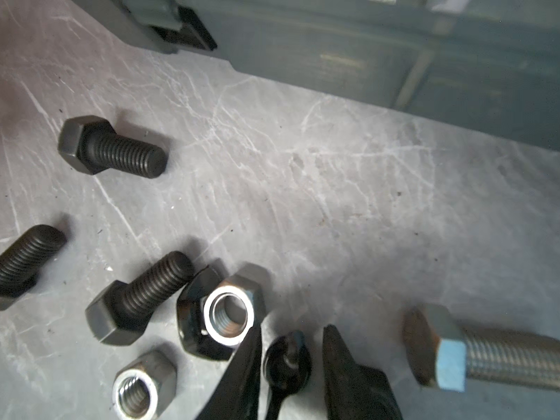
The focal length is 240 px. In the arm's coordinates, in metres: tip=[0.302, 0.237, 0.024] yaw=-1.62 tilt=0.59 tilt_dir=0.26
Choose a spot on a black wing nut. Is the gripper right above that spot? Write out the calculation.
Black wing nut: pixel (287, 367)
Where the gripper would land: (290, 336)
Offset right in the picture ≈ -0.001 m
Offset up in the picture ≈ -0.011 m
Picture right, in the arm's axes = (cos(yaw), sin(yaw)) = (cos(-1.62), sin(-1.62)) = (-0.049, -0.999)
Picture up, in the arm's axes = (-sin(yaw), cos(yaw)) = (0.999, -0.049)
Move = offset right × picture right + offset up × picture up = -0.001 × (-0.049, -0.999) + (-0.011) × (0.999, -0.049) = (-0.011, 0.002) m
Target = tip + move = (0.302, 0.237) + (-0.011, 0.002) = (0.291, 0.239) m
Length of the move = √((-0.011)² + 0.002²) = 0.011 m
Lined up (within 0.02 m)? 0.011 < 0.02, so yes
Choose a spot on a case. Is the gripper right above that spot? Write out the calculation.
Case: pixel (436, 55)
Where the gripper would land: (290, 336)
Offset right in the picture ≈ 0.047 m
Offset up in the picture ≈ 0.084 m
Picture right, in the arm's axes = (cos(yaw), sin(yaw)) = (cos(-1.62), sin(-1.62)) = (-0.049, -0.999)
Picture up, in the arm's axes = (-sin(yaw), cos(yaw)) = (0.999, -0.049)
Move = offset right × picture right + offset up × picture up = 0.047 × (-0.049, -0.999) + 0.084 × (0.999, -0.049) = (0.082, -0.051) m
Target = tip + move = (0.302, 0.237) + (0.082, -0.051) = (0.384, 0.186) m
Length of the move = √(0.082² + (-0.051)²) = 0.097 m
Lined up (within 0.02 m)? 0.097 ≥ 0.02, so no
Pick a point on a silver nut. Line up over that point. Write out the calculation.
Silver nut: pixel (227, 315)
Where the gripper would land: (290, 336)
Offset right in the picture ≈ -0.032 m
Offset up in the picture ≈ 0.003 m
Picture right, in the arm's axes = (cos(yaw), sin(yaw)) = (cos(-1.62), sin(-1.62)) = (-0.049, -0.999)
Picture up, in the arm's axes = (-sin(yaw), cos(yaw)) = (0.999, -0.049)
Move = offset right × picture right + offset up × picture up = -0.032 × (-0.049, -0.999) + 0.003 × (0.999, -0.049) = (0.005, 0.032) m
Target = tip + move = (0.302, 0.237) + (0.005, 0.032) = (0.307, 0.269) m
Length of the move = √(0.005² + 0.032²) = 0.032 m
Lined up to begin with (within 0.02 m)? 0.032 ≥ 0.02, so no
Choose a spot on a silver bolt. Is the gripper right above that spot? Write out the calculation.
Silver bolt: pixel (491, 356)
Where the gripper would land: (290, 336)
Offset right in the picture ≈ 0.068 m
Offset up in the picture ≈ 0.002 m
Picture right, in the arm's axes = (cos(yaw), sin(yaw)) = (cos(-1.62), sin(-1.62)) = (-0.049, -0.999)
Picture up, in the arm's axes = (-sin(yaw), cos(yaw)) = (0.999, -0.049)
Move = offset right × picture right + offset up × picture up = 0.068 × (-0.049, -0.999) + 0.002 × (0.999, -0.049) = (-0.001, -0.068) m
Target = tip + move = (0.302, 0.237) + (-0.001, -0.068) = (0.301, 0.169) m
Length of the move = √((-0.001)² + (-0.068)²) = 0.068 m
Lined up (within 0.02 m)? 0.068 ≥ 0.02, so no
